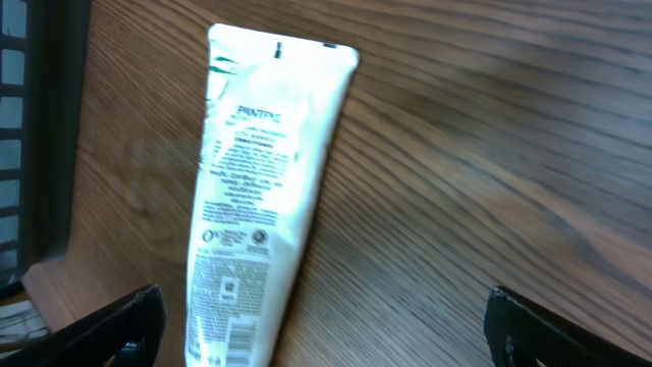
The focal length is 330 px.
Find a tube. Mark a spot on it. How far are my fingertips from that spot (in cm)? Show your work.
Where the fingertips would meet: at (322, 303), depth ≈ 9.5 cm
Tube: at (279, 75), depth ≈ 16.4 cm
Forward = object depth - fingertip depth = 16.4 - 9.5 = 6.9 cm
Right of the fingertips ≈ -2.1 cm
Down from the fingertips ≈ -8.7 cm
Straight-line distance = √(forward² + right² + down²) = √(6.9² + (-2.1)² + (-8.7)²) = 11.3 cm
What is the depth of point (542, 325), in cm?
7.0
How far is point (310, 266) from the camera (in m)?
0.19
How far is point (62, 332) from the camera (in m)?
0.07
